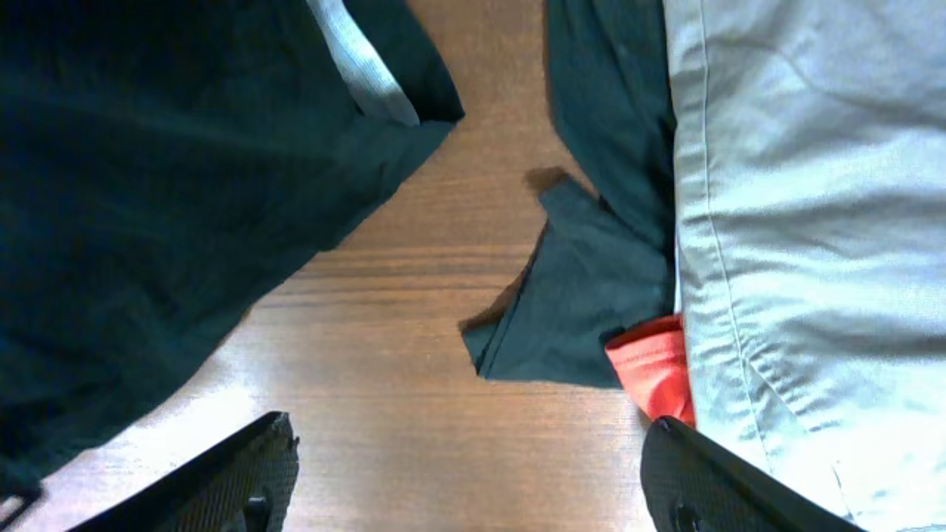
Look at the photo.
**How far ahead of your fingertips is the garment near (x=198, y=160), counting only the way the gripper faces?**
234 mm

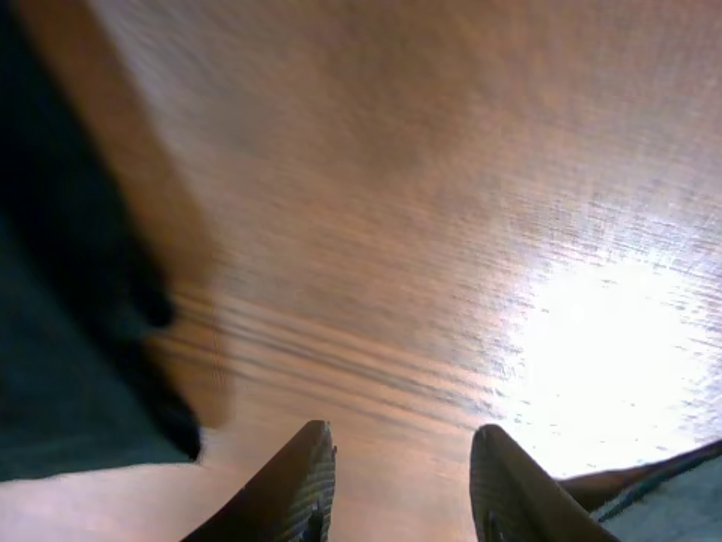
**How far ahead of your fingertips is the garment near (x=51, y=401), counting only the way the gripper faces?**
91 mm

